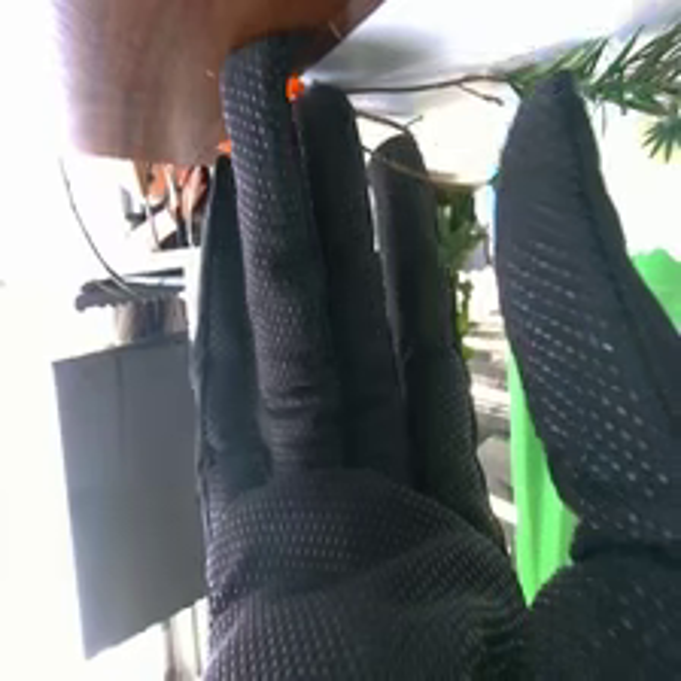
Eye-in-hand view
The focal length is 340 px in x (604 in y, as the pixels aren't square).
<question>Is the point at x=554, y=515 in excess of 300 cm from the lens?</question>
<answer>nope</answer>
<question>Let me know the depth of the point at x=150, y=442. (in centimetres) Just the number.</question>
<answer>77.4</answer>
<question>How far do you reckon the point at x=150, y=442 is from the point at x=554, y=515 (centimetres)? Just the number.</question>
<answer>151.8</answer>
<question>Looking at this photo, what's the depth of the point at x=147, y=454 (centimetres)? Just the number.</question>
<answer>77.1</answer>
